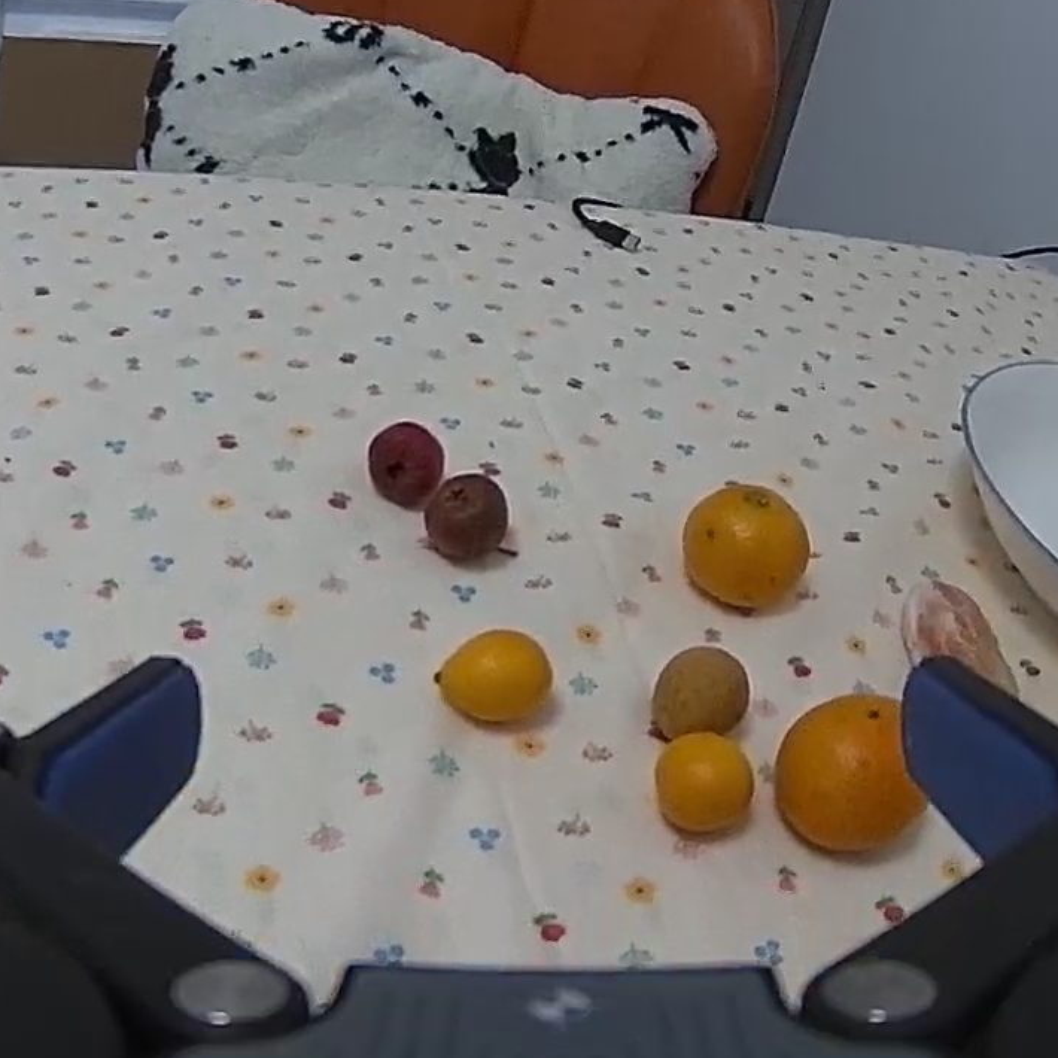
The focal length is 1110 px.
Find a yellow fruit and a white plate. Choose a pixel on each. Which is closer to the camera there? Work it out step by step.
Yellow fruit: at (496, 674), depth ≈ 28.1 cm
White plate: at (1048, 455), depth ≈ 44.9 cm
Comparison: 28.1 < 44.9
Closer: yellow fruit
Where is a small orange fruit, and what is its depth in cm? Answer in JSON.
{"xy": [701, 783], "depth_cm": 26.3}
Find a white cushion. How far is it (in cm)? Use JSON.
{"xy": [422, 112], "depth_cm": 89.6}
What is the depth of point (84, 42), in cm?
151.0
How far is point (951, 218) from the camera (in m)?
1.552
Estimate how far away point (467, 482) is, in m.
0.340
